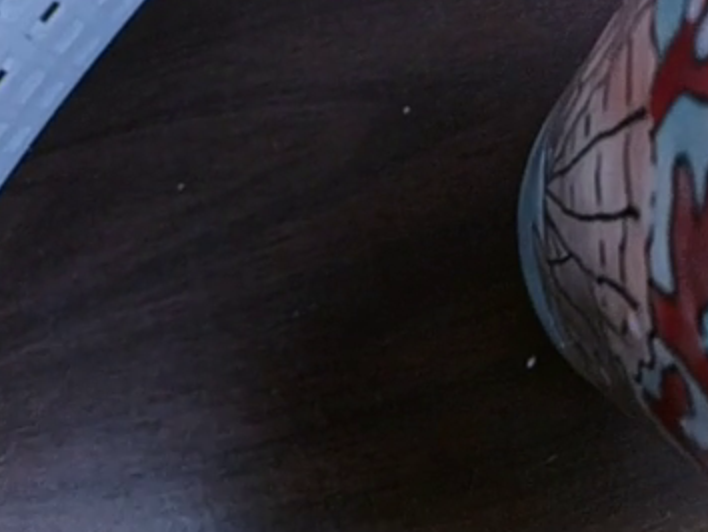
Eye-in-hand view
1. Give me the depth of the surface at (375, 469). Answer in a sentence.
It's about 13.1 centimeters away.
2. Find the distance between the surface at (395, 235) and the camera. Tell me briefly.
Depth: 13.1 centimeters.
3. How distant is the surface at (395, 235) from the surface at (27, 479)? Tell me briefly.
Roughly 9.6 centimeters in a straight line.
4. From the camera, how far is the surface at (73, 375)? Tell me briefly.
13.3 centimeters from the camera.
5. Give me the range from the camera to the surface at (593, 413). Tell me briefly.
Around 12.9 centimeters.
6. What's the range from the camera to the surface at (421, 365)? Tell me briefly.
Roughly 13.0 centimeters from the viewpoint.
